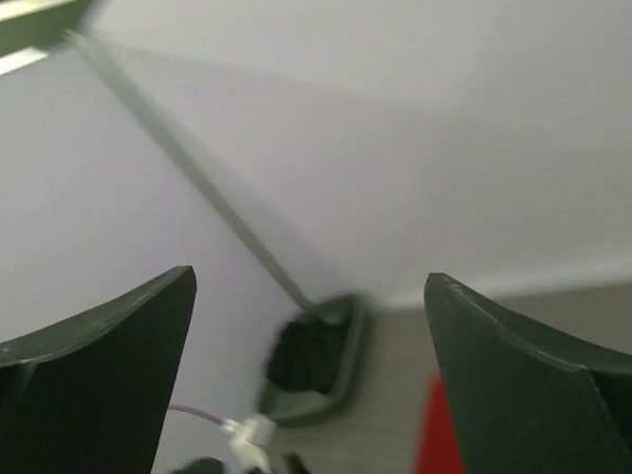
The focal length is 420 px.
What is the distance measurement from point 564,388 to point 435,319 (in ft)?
0.236

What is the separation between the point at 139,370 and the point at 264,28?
745 mm

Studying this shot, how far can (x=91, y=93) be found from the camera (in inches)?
36.50

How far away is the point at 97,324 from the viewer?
9.3 cm

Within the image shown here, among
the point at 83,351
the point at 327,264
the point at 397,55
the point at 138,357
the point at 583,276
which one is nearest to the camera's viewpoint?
the point at 83,351

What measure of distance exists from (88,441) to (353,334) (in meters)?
0.916

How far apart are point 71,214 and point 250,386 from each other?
58.4cm

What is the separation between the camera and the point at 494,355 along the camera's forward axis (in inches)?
3.71

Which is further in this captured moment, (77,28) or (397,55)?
(77,28)

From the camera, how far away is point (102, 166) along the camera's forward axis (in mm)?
910

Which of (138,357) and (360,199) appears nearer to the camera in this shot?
(138,357)

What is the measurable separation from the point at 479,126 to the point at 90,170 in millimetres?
782

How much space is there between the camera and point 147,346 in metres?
0.110

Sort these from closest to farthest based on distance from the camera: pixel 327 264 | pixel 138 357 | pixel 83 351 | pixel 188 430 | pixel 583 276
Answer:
pixel 83 351, pixel 138 357, pixel 583 276, pixel 188 430, pixel 327 264

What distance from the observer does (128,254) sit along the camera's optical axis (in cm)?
91.2

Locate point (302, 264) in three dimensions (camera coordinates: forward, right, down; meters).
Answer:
(1.134, -0.037, 0.075)

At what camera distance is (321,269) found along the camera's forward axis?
1112 mm

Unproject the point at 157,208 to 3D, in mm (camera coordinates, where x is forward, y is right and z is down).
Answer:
(982, -372, -68)

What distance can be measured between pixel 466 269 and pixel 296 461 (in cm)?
55.8

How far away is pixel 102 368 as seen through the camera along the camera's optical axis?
0.088 metres

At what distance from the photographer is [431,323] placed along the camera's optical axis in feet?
0.475

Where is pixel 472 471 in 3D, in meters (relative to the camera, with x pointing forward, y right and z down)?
(0.107, 0.040, 0.060)

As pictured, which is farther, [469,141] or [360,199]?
[360,199]
